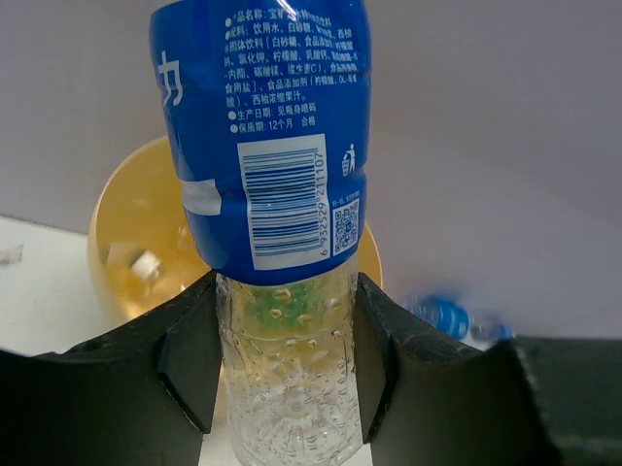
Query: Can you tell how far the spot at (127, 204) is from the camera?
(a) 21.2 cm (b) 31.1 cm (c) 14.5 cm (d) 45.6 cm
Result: b
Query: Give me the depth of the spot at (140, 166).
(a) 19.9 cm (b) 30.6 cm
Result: b
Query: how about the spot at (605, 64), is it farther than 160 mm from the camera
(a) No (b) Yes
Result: b
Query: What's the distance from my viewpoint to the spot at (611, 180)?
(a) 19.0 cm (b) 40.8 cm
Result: b
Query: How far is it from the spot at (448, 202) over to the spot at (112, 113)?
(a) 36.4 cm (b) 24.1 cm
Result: a
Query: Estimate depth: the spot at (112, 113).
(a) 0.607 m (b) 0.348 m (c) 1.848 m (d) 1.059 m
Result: b
